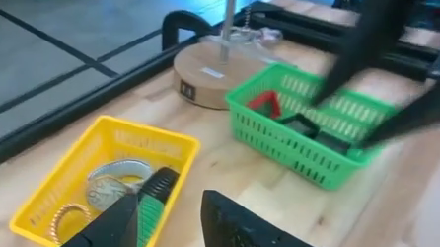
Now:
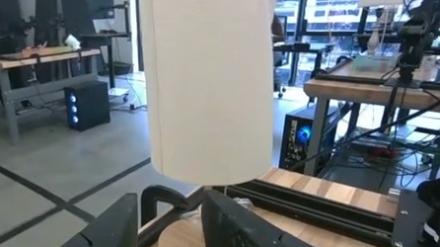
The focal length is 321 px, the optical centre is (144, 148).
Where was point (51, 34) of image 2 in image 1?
out of view
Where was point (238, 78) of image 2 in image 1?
out of view
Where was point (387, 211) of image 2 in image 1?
[437, 46]
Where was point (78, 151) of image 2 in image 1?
[105, 9]
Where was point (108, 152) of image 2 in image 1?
[137, 11]
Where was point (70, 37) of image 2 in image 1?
out of view
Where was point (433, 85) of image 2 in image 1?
out of view
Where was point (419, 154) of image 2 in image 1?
out of view
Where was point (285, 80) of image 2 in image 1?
out of view
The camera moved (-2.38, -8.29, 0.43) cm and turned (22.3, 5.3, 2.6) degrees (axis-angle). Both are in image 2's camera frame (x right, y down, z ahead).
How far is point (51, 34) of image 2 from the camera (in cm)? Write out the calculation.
In image 1: out of view, so can't triangulate
Depth by eye ≈ 366.9 cm
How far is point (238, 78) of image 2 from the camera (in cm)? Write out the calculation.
In image 1: out of view, so can't triangulate
Depth by eye ≈ 32.4 cm
